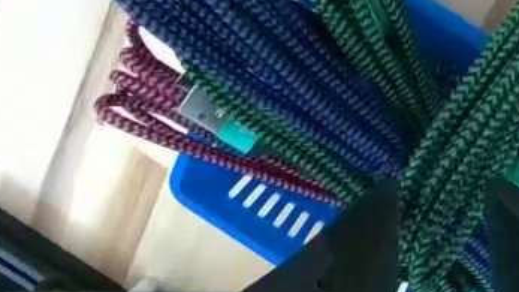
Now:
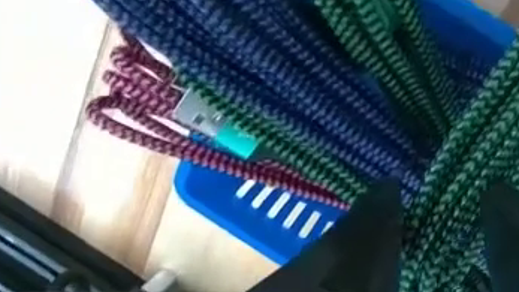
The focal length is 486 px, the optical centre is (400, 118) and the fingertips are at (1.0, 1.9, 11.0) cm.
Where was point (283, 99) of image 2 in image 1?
[284, 96]
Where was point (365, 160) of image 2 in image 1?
[357, 154]
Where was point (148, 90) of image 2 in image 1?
[155, 88]
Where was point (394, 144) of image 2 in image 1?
[384, 139]
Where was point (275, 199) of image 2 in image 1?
[267, 199]
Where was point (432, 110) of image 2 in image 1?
[418, 109]
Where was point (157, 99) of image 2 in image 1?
[163, 96]
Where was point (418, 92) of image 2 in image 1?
[406, 91]
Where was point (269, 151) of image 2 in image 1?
[268, 147]
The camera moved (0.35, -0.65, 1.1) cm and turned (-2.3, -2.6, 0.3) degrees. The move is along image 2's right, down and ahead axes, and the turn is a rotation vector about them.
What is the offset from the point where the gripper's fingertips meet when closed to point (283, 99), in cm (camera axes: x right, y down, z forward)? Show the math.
In image 1: (284, 96)
Lens distortion: small
With the camera's turn undone = (284, 96) rotated by (2.3, 2.6, -0.3) degrees = (307, 77)
Disparity in x = 307 - 283 = 24 px
Pixels from centre = 307 - 400 = -93 px
Depth = (focal length · move right - pixels from centre · move ahead) / disparity = (486 · 0.35 - (-93) · 1.1) / 24 = (170.1 - (-102.3)) / 24 = 272.4 / 24 = 11.3 cm
Right of the camera = (x - centre x) · depth / focal length = (283 - 400) · 11.3 / 486 = -2.7 cm
Down from the camera = (y - centre y) · depth / focal length = (99 - 118) · 11.3 / 486 = -0.4 cm
From the fingertips = (right, down, depth) - fingertips = (-2.7, -0.4, 11.3) - (1.0, 1.9, 11.0) = (-3.7, -2.3, 0.3) cm
Between the fingers? no
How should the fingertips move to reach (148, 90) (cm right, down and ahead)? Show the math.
In image 1: (155, 88)
Lens distortion: small
With the camera's turn undone = (155, 88) rotated by (2.3, 2.6, -0.3) degrees = (181, 70)
Disparity in x = 181 - 148 = 33 px
Pixels from centre = 181 - 400 = -219 px
Depth = (focal length · move right - pixels from centre · move ahead) / disparity = (486 · 0.35 - (-219) · 1.1) / 33 = (170.1 - (-240.9)) / 33 = 411 / 33 = 12.5 cm
Right of the camera = (x - centre x) · depth / focal length = (148 - 400) · 12.5 / 486 = -6.5 cm
Down from the camera = (y - centre y) · depth / focal length = (90 - 118) · 12.5 / 486 = -0.7 cm
From the fingertips = (right, down, depth) - fingertips = (-6.5, -0.7, 12.5) - (1.0, 1.9, 11.0) = (-7.5, -2.6, 1.5) cm
Between the fingers? no
